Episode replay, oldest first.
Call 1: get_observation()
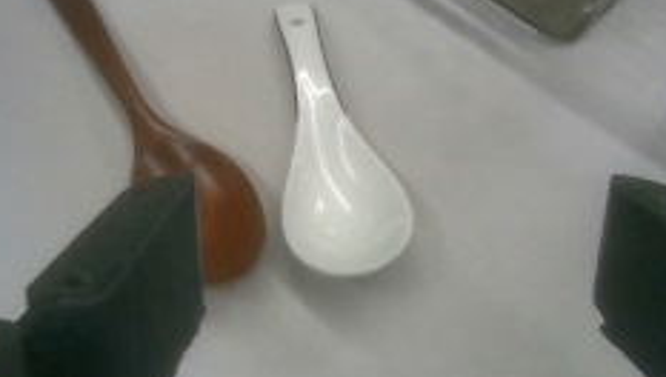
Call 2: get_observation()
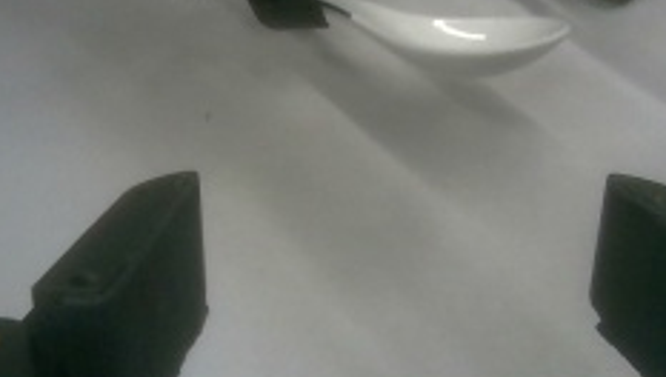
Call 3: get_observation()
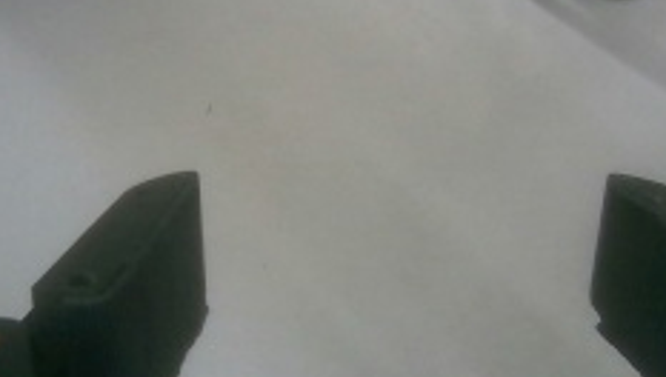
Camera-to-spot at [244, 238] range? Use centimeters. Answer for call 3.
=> 21.0 cm
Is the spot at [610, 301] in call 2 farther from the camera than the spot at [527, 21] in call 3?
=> no
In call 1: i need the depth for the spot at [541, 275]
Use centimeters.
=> 21.0 cm
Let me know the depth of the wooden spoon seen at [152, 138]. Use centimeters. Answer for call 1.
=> 22.6 cm
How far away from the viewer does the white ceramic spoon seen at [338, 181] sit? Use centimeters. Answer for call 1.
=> 21.5 cm
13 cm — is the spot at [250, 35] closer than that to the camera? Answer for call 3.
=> no
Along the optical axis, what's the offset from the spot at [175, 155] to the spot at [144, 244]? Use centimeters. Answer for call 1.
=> -13.9 cm
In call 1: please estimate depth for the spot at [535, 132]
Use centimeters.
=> 23.6 cm
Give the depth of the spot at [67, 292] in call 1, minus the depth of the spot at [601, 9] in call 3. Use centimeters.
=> -17.3 cm
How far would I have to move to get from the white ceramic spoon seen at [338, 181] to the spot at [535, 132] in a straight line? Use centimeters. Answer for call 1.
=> 8.1 cm
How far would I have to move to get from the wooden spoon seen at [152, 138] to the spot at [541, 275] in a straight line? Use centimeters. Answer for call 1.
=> 14.5 cm
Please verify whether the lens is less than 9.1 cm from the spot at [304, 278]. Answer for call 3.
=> no
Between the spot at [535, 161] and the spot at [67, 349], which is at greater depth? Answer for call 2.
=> the spot at [535, 161]
